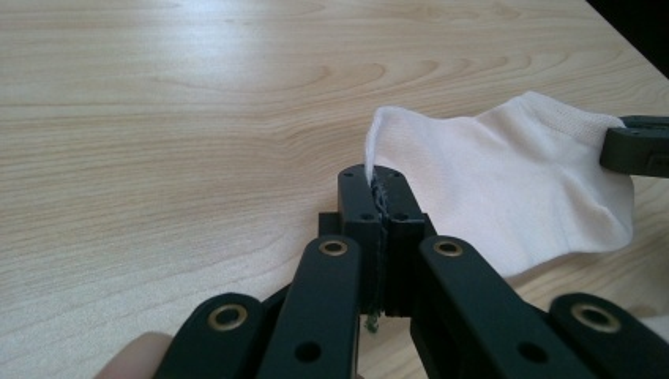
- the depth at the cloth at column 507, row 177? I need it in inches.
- Roughly 7.1in.
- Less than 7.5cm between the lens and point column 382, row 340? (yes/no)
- no
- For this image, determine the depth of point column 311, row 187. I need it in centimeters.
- It's about 16.4cm away.
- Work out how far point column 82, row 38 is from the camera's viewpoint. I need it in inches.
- About 6.5in.
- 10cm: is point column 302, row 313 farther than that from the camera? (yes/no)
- no
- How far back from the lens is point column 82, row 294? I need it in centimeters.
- 11.4cm or so.
